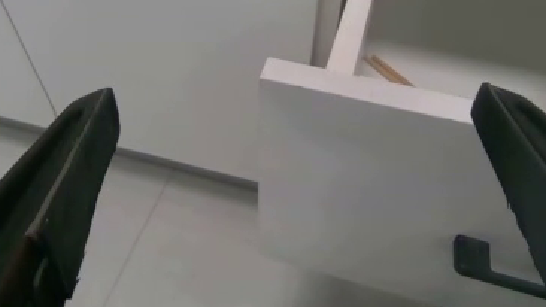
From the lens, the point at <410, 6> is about 549 millimetres away.
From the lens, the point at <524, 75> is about 495 millimetres away.
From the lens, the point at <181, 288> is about 648 millimetres away.
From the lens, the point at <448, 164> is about 258 millimetres away.
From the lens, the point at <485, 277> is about 295 millimetres away.
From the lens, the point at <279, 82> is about 245 millimetres away.
